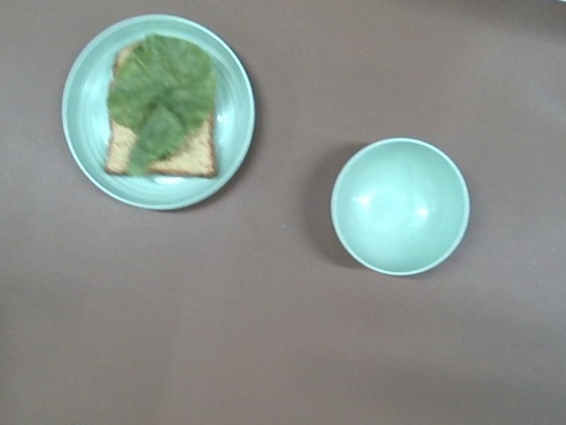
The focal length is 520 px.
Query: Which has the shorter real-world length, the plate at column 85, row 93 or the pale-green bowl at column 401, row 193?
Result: the pale-green bowl
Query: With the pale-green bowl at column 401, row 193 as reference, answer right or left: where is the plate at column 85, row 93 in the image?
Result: left
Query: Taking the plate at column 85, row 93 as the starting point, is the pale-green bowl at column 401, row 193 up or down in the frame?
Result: down
